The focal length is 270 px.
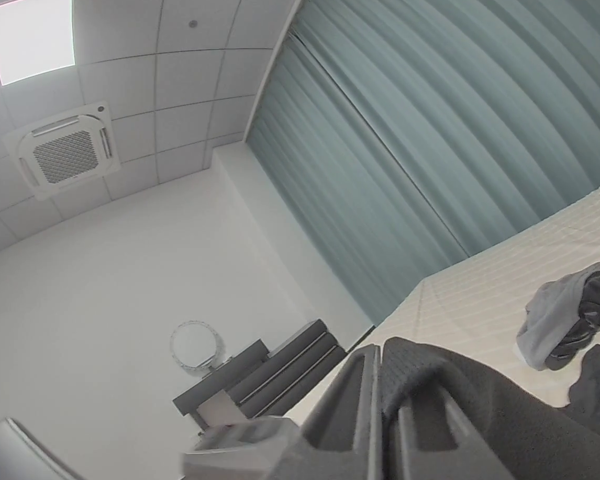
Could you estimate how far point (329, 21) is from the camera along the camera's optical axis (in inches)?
69.93

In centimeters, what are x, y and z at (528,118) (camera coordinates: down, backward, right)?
(-65.9, -103.9, 122.4)

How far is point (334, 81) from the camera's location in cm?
200.4

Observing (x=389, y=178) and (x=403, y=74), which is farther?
(x=389, y=178)

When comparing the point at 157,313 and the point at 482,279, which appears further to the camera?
the point at 157,313

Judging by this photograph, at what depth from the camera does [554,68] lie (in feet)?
2.65

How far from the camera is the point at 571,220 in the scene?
733 mm

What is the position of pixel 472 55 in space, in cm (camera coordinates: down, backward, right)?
(-107.0, -112.3, 94.2)

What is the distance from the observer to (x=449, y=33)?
1.16 meters

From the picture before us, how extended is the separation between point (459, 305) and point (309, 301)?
212.7 centimetres

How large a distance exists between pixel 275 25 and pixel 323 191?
5.448 feet

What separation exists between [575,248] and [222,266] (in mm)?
3192

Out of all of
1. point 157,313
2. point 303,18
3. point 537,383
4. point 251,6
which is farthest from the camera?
point 157,313

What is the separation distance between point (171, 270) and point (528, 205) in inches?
132.37

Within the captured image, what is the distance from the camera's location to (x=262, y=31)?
6.809 ft

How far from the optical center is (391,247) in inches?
90.41

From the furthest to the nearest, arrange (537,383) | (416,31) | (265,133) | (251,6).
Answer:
1. (265,133)
2. (251,6)
3. (416,31)
4. (537,383)

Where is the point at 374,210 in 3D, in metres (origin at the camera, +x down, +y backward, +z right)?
(-0.249, -2.277, 0.638)

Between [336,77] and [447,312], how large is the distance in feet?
6.34

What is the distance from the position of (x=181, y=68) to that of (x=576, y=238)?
2.85 metres

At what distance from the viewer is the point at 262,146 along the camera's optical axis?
10.774 ft

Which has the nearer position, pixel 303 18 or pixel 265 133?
pixel 303 18

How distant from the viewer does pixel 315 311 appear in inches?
117.80
